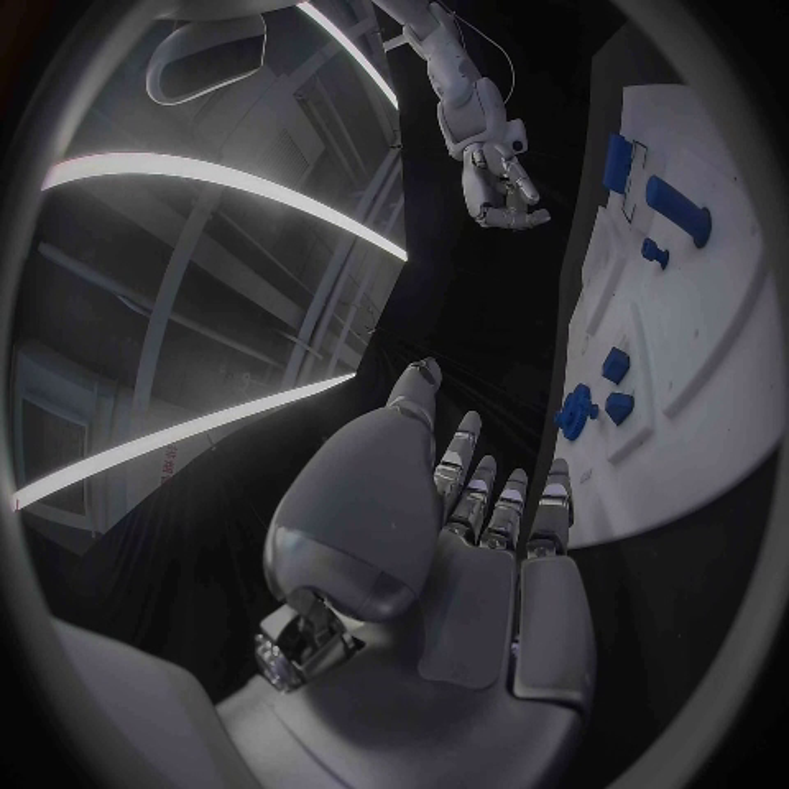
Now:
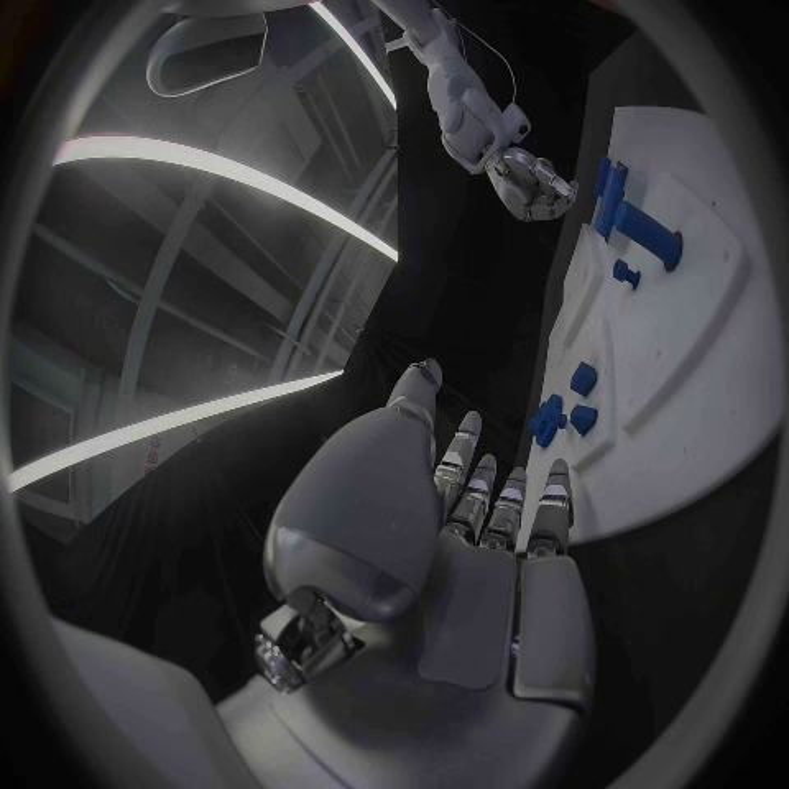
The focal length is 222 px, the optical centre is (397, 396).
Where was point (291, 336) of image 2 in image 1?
[303, 341]
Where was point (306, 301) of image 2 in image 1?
[316, 306]
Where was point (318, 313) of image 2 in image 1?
[328, 317]
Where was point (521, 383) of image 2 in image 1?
[537, 377]
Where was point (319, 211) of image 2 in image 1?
[326, 215]
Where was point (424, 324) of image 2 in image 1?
[437, 322]
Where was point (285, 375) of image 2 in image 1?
[298, 380]
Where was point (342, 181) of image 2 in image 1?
[347, 184]
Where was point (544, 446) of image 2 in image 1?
[573, 438]
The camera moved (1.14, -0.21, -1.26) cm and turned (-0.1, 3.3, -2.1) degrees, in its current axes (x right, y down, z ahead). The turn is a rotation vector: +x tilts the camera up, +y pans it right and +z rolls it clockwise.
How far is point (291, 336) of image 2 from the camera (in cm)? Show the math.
Same point in image 1: (303, 341)
Lens distortion: too large to triangulate
Depth by eye: about 235.4 cm
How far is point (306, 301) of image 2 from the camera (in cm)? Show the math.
Same point in image 1: (316, 306)
Lens distortion: too large to triangulate
Depth by eye: about 236.1 cm
